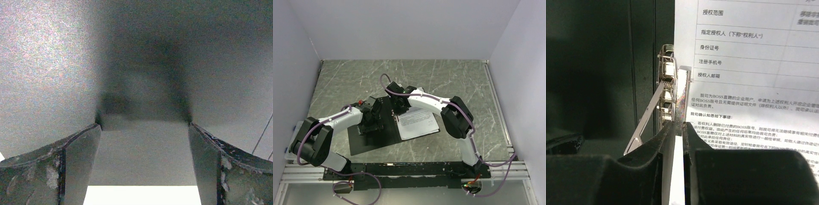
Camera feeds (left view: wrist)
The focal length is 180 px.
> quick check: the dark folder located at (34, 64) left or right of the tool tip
Left.
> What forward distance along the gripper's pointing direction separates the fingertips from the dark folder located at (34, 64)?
About 0.9 cm.
